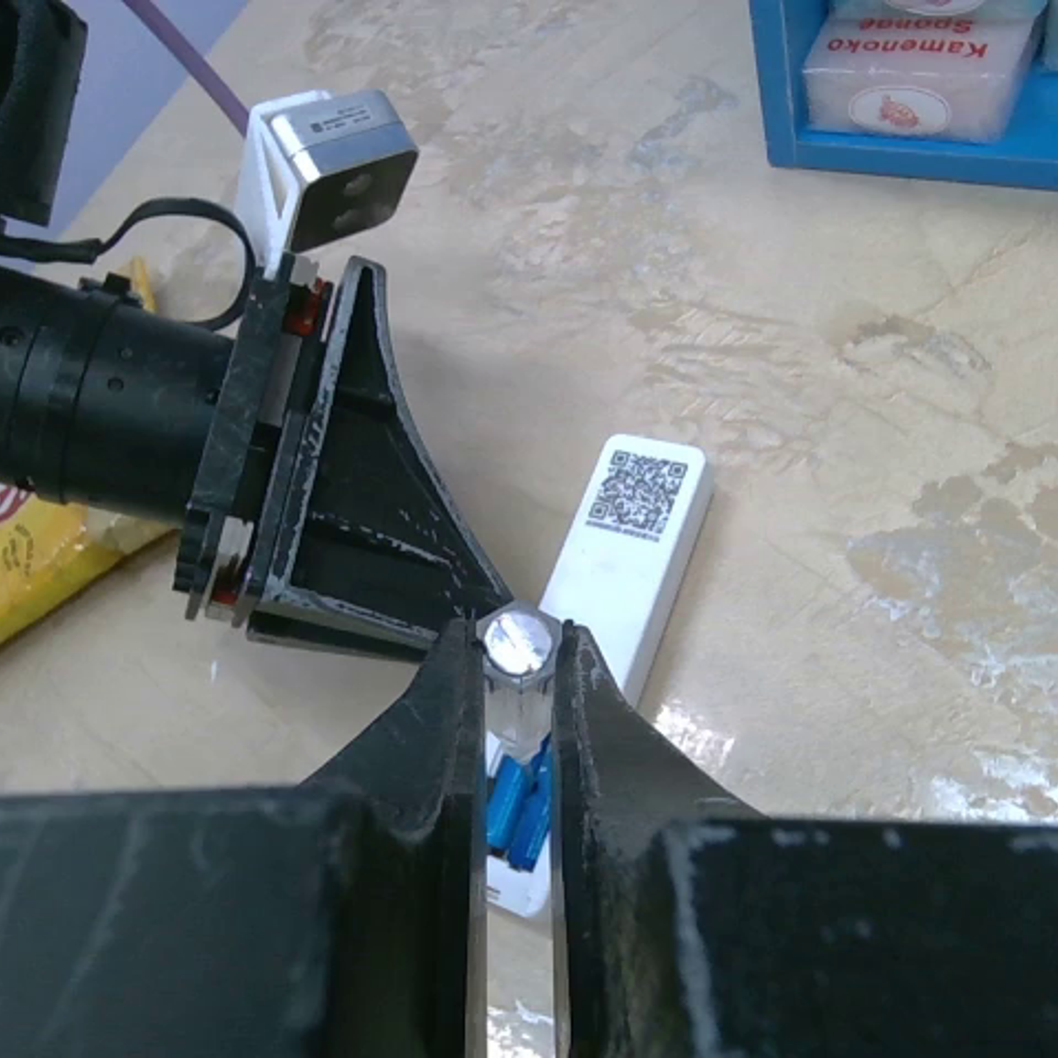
Question: Find the depth of the QR label. Round it. Tell me briefly.
Answer: Close to 27 centimeters.

Question: Would the QR label make it through a 5 centimeters-wide passage? (Y/N)
Answer: Y

Question: Work out how far the blue battery at pixel (x=527, y=836) is from the camera's viewpoint. Round it. Tell me briefly.
Answer: About 24 centimeters.

